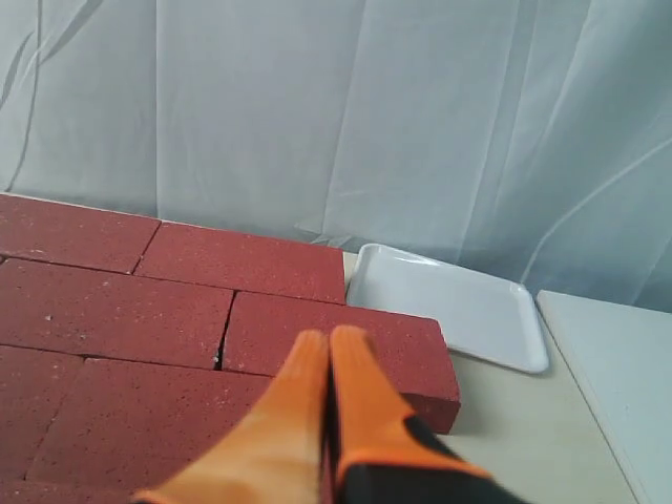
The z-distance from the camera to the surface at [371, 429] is 7.6 cm.
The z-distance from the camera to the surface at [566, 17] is 64.8 cm.
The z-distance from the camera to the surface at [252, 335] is 52.6 cm.
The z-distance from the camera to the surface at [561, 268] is 83.2 cm.
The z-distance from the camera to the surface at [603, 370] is 65.6 cm.
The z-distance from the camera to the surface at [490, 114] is 70.7 cm.
